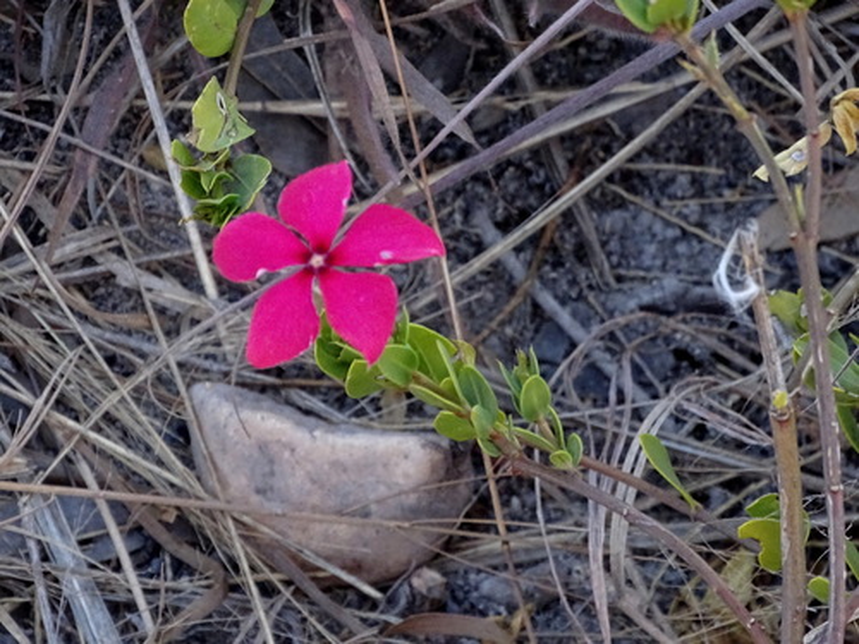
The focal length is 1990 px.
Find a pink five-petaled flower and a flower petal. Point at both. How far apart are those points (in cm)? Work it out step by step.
Pink five-petaled flower: pixel (322, 267), depth ~ 33.5 cm
Flower petal: pixel (385, 239), depth ~ 33.0 cm
Difference across the image ~ 1.2 cm
Depth difference = 33.5 - 33.0 = 0.5 cm
Total distance = sqrt(difference across the image**2 + depth difference**2) = sqrt(1.2**2 + 0.5**2) = 1.3 cm
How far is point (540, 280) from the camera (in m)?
0.49
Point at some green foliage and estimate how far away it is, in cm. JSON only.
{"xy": [220, 182], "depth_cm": 36.8}
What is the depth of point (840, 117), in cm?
34.6
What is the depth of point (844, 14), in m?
0.47
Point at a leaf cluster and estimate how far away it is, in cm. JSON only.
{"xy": [456, 392], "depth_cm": 34.5}
